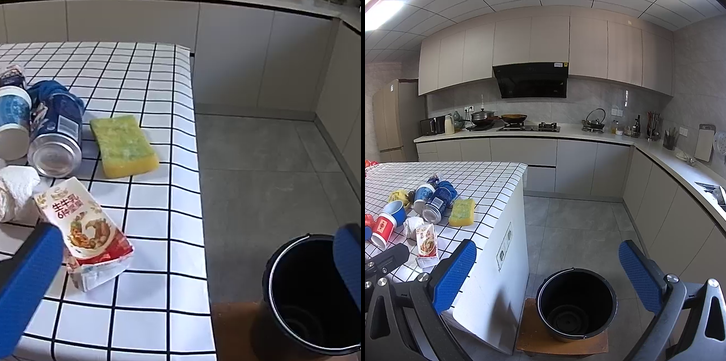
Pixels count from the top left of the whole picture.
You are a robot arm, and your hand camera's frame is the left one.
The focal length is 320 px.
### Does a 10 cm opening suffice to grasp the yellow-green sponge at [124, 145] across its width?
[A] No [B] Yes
[B]

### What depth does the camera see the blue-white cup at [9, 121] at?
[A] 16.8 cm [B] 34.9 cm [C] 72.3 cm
[B]

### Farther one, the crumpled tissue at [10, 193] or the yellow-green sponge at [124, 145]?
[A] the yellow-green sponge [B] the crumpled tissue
[A]

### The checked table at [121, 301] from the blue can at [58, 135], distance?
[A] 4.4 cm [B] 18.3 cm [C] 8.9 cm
[B]

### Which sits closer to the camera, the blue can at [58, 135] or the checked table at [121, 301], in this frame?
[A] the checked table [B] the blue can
[A]

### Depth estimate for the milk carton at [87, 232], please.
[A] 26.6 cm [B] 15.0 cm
[A]

